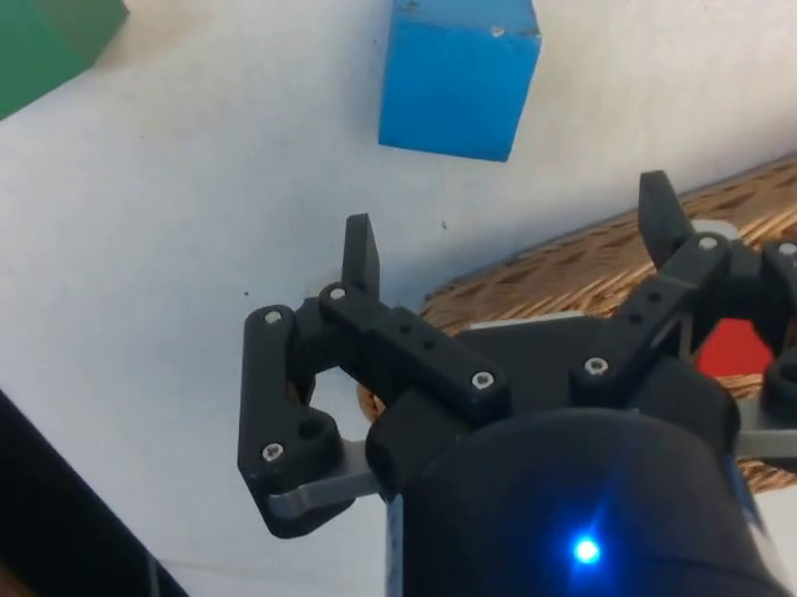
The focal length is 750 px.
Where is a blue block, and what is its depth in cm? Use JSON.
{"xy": [457, 78], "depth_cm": 26.3}
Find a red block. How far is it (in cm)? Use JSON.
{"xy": [734, 348], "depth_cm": 32.7}
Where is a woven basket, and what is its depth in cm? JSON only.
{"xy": [561, 269], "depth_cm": 34.4}
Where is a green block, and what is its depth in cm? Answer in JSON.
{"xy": [50, 45], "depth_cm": 26.0}
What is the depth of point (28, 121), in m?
0.336
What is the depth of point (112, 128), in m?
0.338
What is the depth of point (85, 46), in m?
0.269
